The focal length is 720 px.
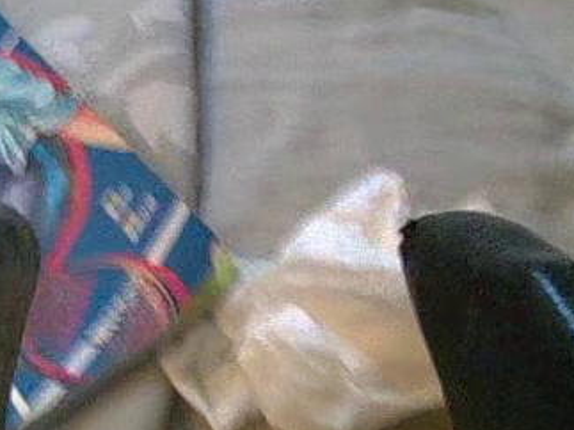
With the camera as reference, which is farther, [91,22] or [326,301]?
[91,22]

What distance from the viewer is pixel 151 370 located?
194 millimetres

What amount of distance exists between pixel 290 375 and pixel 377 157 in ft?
0.34

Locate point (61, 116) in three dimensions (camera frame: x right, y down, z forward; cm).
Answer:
(-7.9, -3.4, 24.3)

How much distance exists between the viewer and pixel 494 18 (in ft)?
1.01

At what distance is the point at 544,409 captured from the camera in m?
0.07

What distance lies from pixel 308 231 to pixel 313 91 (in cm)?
8.6

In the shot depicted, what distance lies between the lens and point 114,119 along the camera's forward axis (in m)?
0.25

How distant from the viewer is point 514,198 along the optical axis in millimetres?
248

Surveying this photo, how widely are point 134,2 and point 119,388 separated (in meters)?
0.18

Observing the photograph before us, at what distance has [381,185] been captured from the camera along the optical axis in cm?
20.8

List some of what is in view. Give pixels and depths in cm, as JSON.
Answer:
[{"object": "crumpled white tissue", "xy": [327, 329], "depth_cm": 17.8}]

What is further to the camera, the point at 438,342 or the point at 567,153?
the point at 567,153

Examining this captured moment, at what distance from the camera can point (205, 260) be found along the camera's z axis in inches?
8.09

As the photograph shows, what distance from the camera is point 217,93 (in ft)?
0.89

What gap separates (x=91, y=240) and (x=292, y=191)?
0.07m

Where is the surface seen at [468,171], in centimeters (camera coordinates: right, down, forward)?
(6.2, -1.4, 25.4)

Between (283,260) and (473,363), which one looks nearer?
(473,363)
